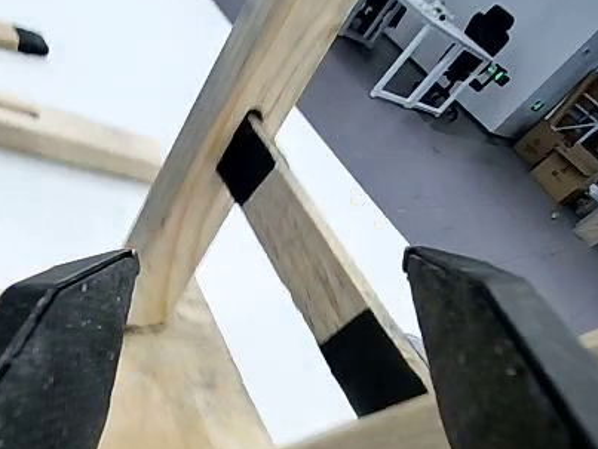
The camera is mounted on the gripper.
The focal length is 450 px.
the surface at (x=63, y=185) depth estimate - 29.3 centimetres
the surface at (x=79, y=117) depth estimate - 31.8 centimetres
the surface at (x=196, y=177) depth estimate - 18.7 centimetres
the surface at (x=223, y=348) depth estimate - 23.7 centimetres
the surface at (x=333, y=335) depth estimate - 15.4 centimetres
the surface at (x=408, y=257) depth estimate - 10.0 centimetres
